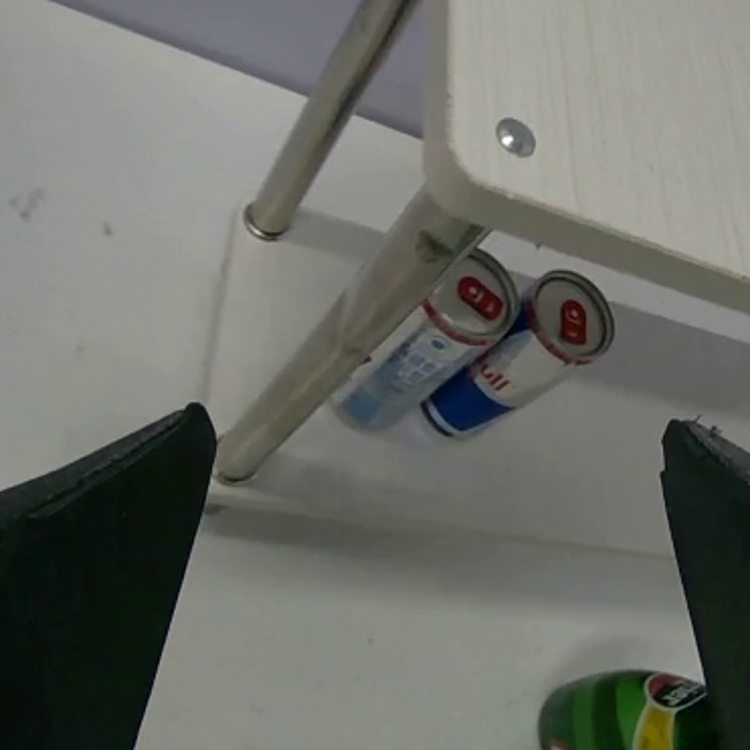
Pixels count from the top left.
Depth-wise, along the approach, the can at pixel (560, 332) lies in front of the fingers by eighteen centimetres.
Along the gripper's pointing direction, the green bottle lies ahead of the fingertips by three centimetres.
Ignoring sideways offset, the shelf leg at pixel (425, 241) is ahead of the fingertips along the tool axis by nine centimetres.
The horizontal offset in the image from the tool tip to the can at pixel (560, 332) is five centimetres right.
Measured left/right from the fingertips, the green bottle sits nine centimetres right.
